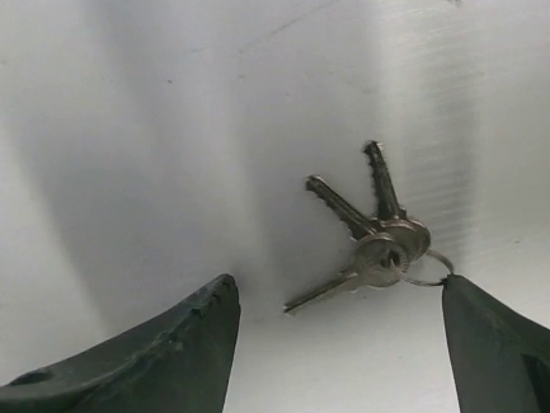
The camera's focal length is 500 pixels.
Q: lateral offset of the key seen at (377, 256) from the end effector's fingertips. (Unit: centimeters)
From here, 1 centimeter to the right.
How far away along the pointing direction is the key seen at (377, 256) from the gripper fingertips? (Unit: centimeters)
1 centimeter.
